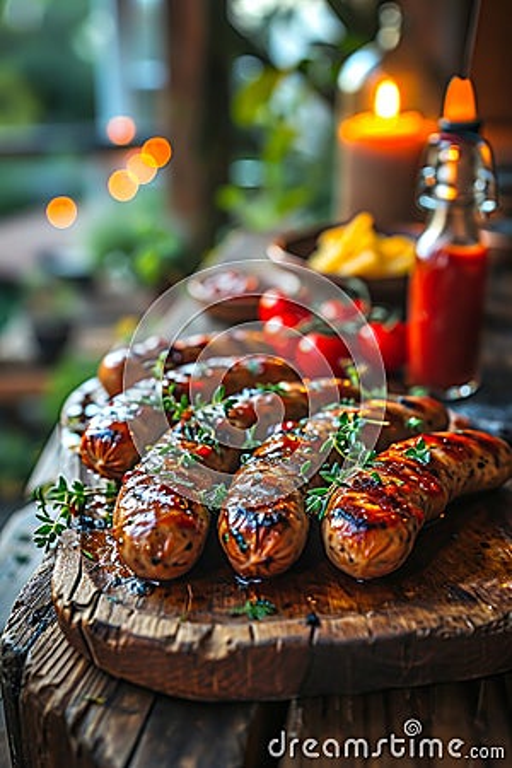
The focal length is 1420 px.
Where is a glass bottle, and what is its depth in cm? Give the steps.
Position in the image: (449, 255)
Opposite edges: (439, 395), (463, 81)
Apparent size = √((463 - 439)² + (395 - 81)²) = 315 px
Physical size ≈ 17.6 cm
Depth = focal length × physical size / apparent size = 1420 × 17.6 / 315 = 79.3 cm
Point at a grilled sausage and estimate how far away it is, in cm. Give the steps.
Position in the image: (168, 478)
Opposite edges: (122, 557), (326, 379)
Apparent size = √((326 - 122)² + (557 - 379)²) = 271 px
Physical size ≈ 11.5 cm
Depth = focal length × physical size / apparent size = 1420 × 11.5 / 271 = 60.3 cm
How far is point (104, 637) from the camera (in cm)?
58.0
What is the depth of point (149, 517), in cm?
59.5
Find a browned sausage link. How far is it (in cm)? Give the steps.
Position in the image: (152, 424)
Opposite edges: (81, 441), (350, 389)
Apparent size = √((350 - 81)² + (441 - 389)²) = 274 px
Physical size ≈ 12.8 cm
Depth = focal length × physical size / apparent size = 1420 × 12.8 / 274 = 66.3 cm
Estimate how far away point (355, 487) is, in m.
0.609
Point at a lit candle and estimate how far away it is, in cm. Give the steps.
Position in the image: (383, 159)
Opposite edges: (376, 224), (391, 81)
Apparent size = √((391 - 376)² + (224 - 81)²) = 144 px
Physical size ≈ 10.9 cm
Depth = focal length × physical size / apparent size = 1420 × 10.9 / 144 = 107.5 cm
